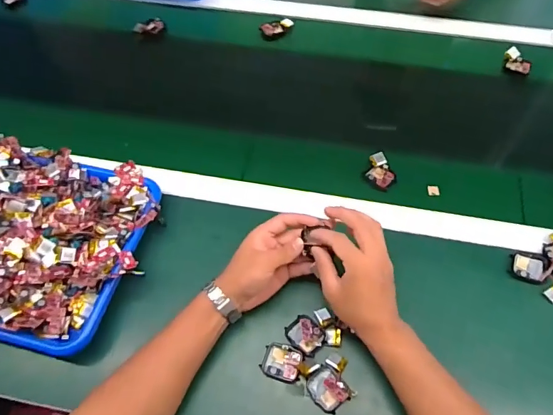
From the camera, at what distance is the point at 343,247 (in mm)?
448

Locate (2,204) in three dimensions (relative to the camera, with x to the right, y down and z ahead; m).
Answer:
(-0.327, -0.003, 0.538)

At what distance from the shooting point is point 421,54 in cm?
80.5

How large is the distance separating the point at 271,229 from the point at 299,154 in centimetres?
17.8

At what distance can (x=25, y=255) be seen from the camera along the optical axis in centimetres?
51.9

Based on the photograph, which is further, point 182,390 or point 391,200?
point 391,200

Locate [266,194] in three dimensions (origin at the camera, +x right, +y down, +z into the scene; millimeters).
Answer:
(-13, -19, 642)

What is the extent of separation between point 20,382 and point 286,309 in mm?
380

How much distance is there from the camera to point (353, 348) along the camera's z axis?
49.3 cm

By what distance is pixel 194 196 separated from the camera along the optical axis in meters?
0.618

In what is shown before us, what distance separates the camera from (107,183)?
1.943 feet

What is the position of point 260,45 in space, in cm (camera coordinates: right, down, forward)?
(-2.7, -29.5, 79.3)

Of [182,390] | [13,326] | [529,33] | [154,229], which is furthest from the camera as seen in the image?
[529,33]

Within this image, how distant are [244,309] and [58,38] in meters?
1.305

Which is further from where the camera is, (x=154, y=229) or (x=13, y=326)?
(x=154, y=229)

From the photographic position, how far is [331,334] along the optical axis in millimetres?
493

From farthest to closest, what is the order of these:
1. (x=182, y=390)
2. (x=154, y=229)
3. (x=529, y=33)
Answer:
(x=529, y=33) → (x=154, y=229) → (x=182, y=390)

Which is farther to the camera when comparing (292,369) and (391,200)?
(391,200)

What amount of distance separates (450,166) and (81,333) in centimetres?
53.0

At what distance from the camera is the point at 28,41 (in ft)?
4.594

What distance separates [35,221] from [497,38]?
32.09 inches

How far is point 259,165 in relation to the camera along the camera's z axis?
0.649 m

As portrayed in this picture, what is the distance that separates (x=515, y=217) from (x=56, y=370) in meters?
0.677
